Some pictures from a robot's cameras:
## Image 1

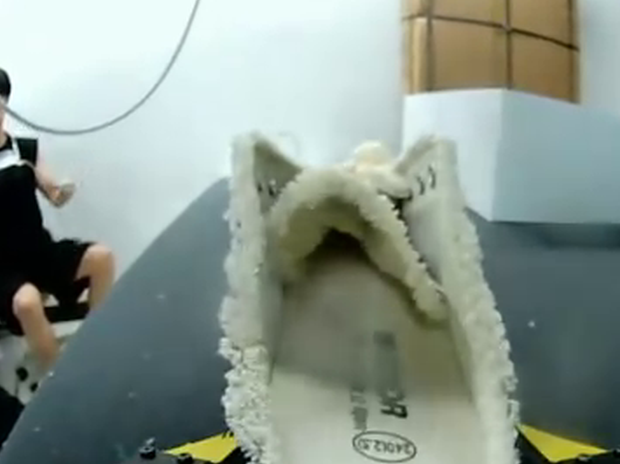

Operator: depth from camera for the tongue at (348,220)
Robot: That's 5.3 inches.
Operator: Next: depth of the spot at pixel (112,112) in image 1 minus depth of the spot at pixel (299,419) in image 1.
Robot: Around 54.2 inches deeper.
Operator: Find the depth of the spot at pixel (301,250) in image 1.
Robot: The camera is 5.3 inches from the spot at pixel (301,250) in image 1.
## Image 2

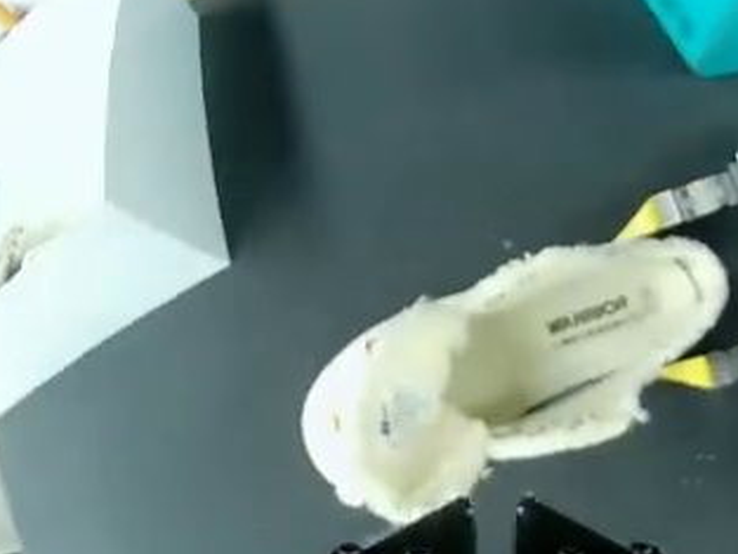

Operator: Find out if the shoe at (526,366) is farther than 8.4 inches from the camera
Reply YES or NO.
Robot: YES.
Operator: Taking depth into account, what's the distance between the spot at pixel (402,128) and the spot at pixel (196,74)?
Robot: About 8.3 inches apart.
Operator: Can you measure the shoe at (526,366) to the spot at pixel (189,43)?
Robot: Roughly 16.1 inches.
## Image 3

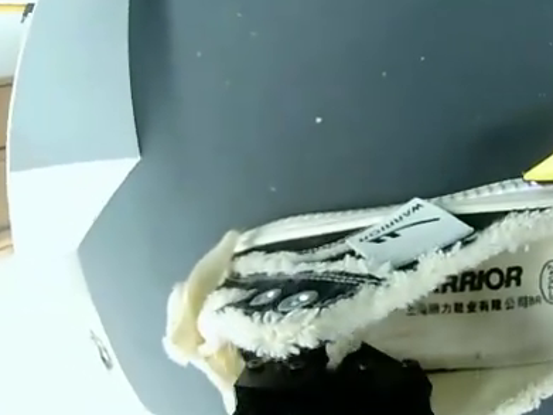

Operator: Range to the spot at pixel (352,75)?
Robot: I'd estimate 5.7 inches.
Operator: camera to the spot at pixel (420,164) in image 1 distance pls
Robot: Roughly 5.8 inches from the viewpoint.
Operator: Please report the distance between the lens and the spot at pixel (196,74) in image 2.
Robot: About 16.4 inches.
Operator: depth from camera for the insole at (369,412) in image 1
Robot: 3.6 inches, roughly.
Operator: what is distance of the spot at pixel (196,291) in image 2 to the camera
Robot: About 14.7 inches from the camera.
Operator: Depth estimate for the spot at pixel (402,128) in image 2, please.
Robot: It's about 14.0 inches away.
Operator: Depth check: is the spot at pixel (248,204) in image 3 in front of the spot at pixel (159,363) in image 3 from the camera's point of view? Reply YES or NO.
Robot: YES.
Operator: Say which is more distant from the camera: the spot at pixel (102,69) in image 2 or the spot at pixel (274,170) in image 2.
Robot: The spot at pixel (274,170) in image 2 sits farther back.
